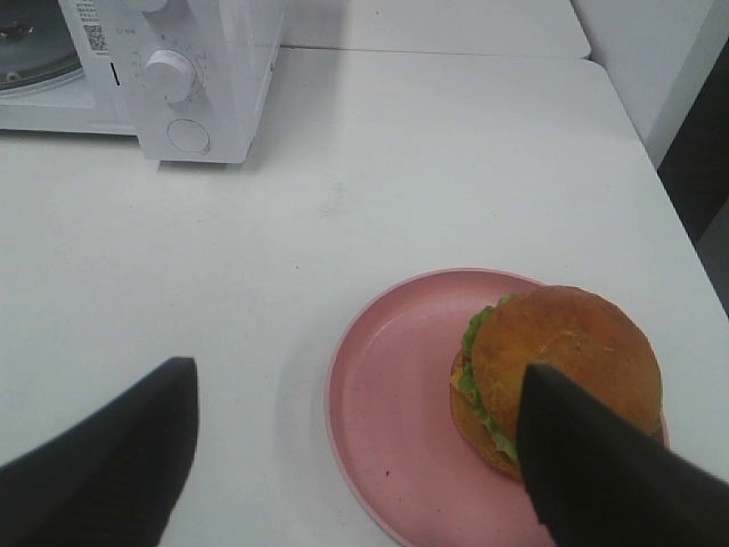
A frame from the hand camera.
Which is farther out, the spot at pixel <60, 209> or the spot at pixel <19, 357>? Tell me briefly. My answer is the spot at pixel <60, 209>.
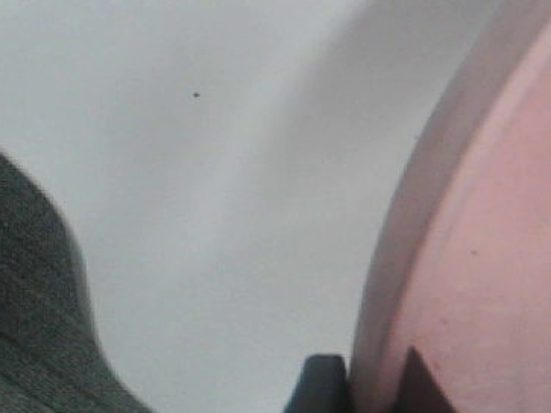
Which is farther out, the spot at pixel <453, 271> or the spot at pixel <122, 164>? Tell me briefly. My answer is the spot at pixel <122, 164>.
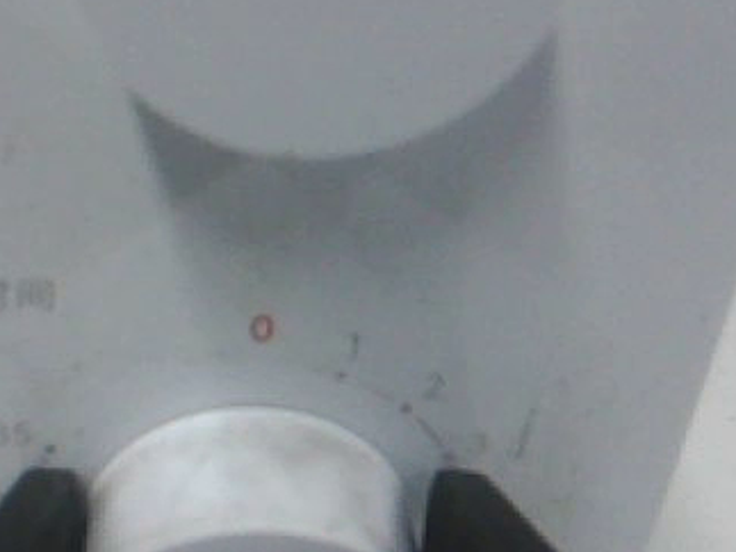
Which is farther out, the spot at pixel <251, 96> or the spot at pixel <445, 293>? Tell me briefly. My answer is the spot at pixel <445, 293>.
